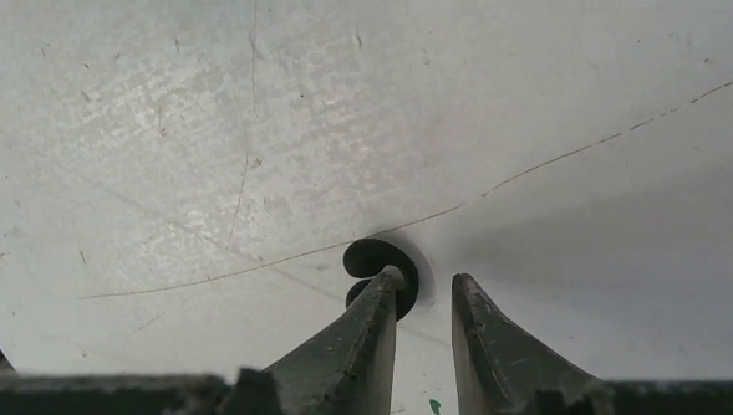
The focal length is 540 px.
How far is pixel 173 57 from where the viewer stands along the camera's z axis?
0.170 meters

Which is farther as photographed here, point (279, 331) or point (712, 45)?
point (279, 331)

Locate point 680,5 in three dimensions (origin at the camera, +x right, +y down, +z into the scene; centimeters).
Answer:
(6.4, -4.2, 10.4)

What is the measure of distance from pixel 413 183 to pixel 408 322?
0.161ft

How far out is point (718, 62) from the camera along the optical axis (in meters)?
0.105

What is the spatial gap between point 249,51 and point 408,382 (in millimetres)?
118

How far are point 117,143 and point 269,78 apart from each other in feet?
0.239

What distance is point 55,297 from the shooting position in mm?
261

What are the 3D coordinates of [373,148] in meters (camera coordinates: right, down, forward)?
(0.003, -0.016, 0.151)

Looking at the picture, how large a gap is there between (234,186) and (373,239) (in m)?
0.051

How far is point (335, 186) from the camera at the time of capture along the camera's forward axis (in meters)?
0.163

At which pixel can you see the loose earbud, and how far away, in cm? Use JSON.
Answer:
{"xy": [371, 256], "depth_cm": 16.4}

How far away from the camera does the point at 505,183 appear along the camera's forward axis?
13.7 centimetres

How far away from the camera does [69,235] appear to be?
0.769 feet

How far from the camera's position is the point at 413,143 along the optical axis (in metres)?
0.145

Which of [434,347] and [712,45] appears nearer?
[712,45]

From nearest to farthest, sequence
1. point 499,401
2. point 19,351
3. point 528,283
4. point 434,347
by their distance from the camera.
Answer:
1. point 499,401
2. point 528,283
3. point 434,347
4. point 19,351

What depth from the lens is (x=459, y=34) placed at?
0.418 ft
